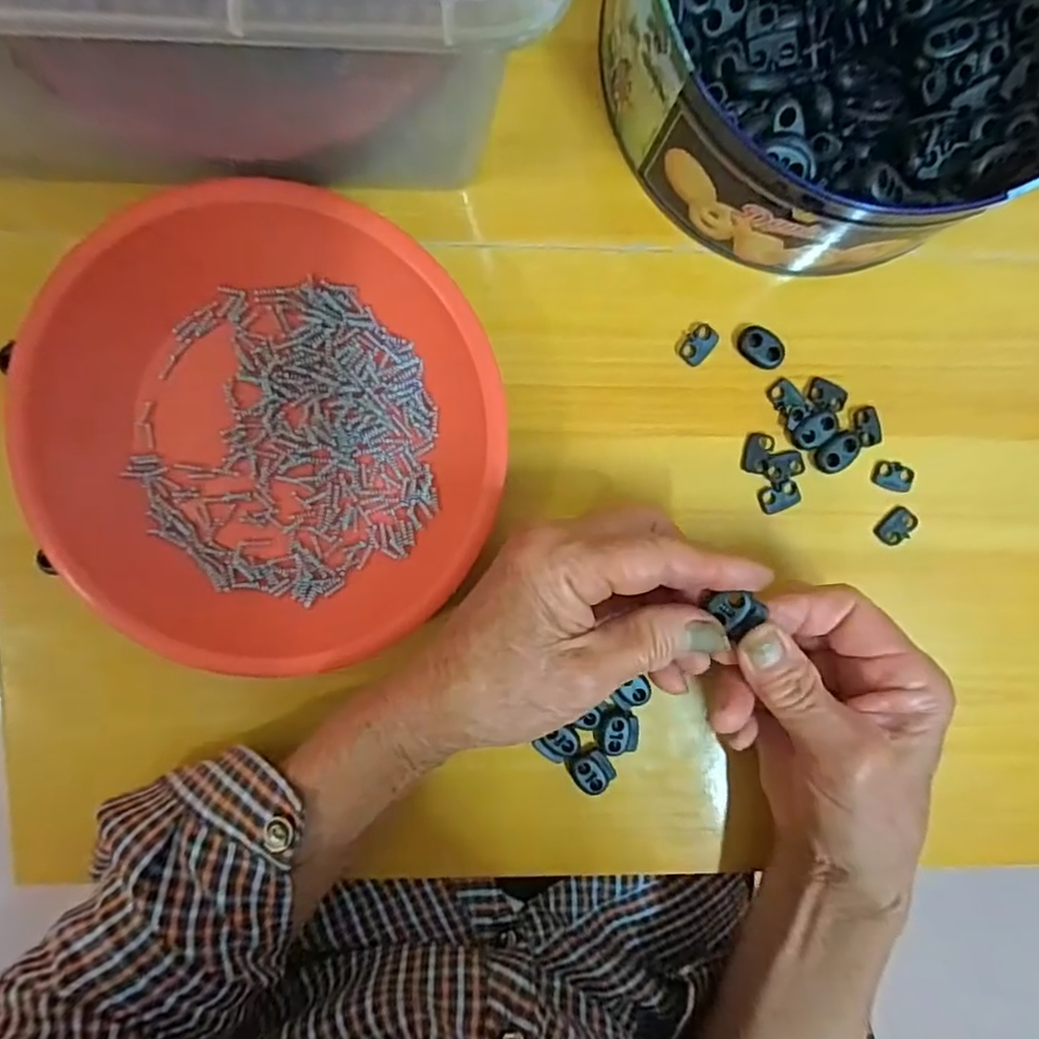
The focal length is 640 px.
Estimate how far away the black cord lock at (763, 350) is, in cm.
28.6
